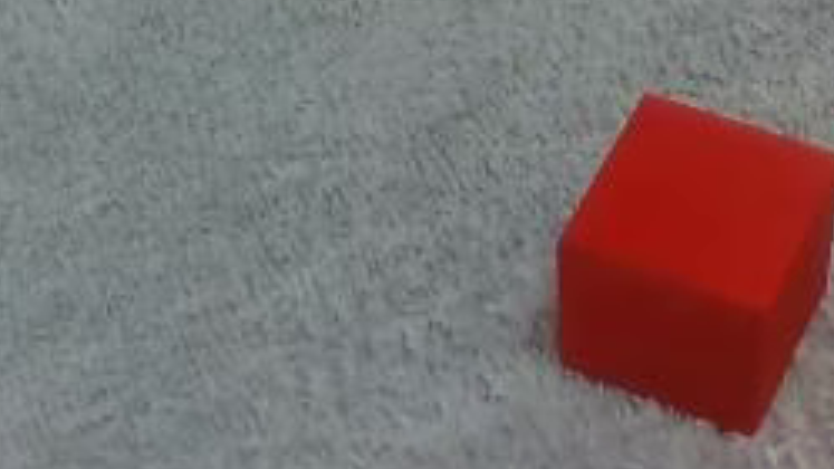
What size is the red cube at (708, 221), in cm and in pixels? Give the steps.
True size: about 5.3 cm
Endpoints: (640, 395), (748, 121)
Size in the image = sqrt((748 - 640)^2 + (395 - 121)^2) = 295 px
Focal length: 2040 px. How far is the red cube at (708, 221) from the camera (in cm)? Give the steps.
Distance from the camera = focal length * true size / size in the image = 2040 * 5.3 / 295 = 36.7 cm
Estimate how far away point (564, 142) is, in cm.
41.8
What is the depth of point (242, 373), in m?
0.39
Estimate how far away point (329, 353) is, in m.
0.39
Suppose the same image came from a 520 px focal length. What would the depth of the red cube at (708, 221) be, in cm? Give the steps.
Distance from the camera = focal length * true size / size in the image = 520 * 5.3 / 295 = 9.3 cm
